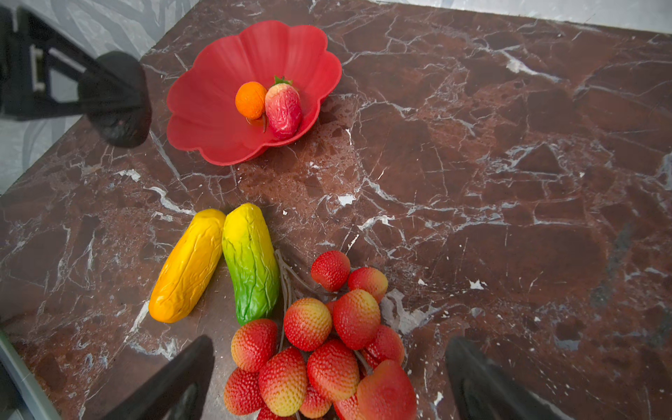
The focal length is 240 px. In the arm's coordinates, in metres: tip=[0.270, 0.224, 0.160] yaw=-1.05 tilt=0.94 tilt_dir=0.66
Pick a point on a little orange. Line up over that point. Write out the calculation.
Little orange: pixel (250, 97)
Going straight down, the gripper lands at: (347, 342)
Gap right in the image ~ -0.124 m
Gap up in the image ~ 0.284 m
Image right, in the arm's axes = (cos(yaw), sin(yaw)) = (cos(-1.05), sin(-1.05)) = (0.498, -0.867)
Image up, in the arm's axes = (-sin(yaw), cos(yaw)) = (0.867, 0.498)
Move = gap right * image right + gap up * image up = -0.124 * (0.498, -0.867) + 0.284 * (0.867, 0.498) = (0.184, 0.249) m
Goal = tip + move = (0.270, 0.224) + (0.184, 0.249) = (0.454, 0.473) m
Distance to move = sqrt(0.184**2 + 0.249**2) = 0.310 m
Lined up before moving (within 0.02 m)? 0.310 >= 0.02, so no
